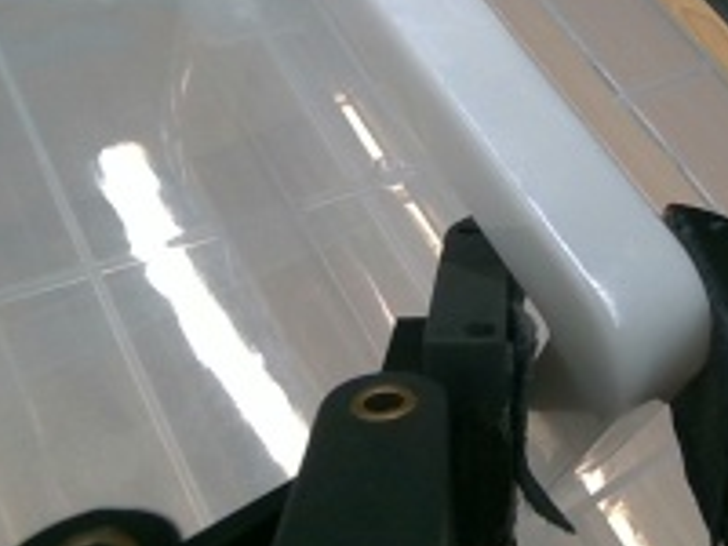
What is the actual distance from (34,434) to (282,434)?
0.255ft

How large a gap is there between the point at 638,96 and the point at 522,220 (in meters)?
0.32

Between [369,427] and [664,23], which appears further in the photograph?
[664,23]

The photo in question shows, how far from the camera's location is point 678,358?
0.08 meters

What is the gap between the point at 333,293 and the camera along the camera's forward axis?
0.31 metres

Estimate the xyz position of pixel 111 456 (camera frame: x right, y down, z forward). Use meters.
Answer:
(-0.079, 0.059, 0.283)

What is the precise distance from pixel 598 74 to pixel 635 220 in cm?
32.6

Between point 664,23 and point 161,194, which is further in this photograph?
point 664,23

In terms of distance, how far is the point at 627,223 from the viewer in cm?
8.8

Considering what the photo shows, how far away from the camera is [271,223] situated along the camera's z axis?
32.2 centimetres

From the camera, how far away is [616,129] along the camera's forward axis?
370mm

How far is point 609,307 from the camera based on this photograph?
83mm

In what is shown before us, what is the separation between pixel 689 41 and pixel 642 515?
0.832 ft

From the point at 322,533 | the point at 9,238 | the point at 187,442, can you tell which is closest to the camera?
the point at 322,533

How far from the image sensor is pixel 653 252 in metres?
0.09

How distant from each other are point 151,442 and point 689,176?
0.26 m

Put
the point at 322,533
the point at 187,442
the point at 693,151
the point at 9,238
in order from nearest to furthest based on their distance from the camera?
the point at 322,533 < the point at 187,442 < the point at 9,238 < the point at 693,151

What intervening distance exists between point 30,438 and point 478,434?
0.786ft

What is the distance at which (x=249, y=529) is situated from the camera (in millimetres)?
72

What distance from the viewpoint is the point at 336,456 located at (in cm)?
6.8

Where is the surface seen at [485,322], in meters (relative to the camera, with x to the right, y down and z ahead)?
(0.013, 0.005, 0.082)

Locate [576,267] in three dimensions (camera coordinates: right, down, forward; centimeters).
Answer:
(2.4, -0.1, 8.6)
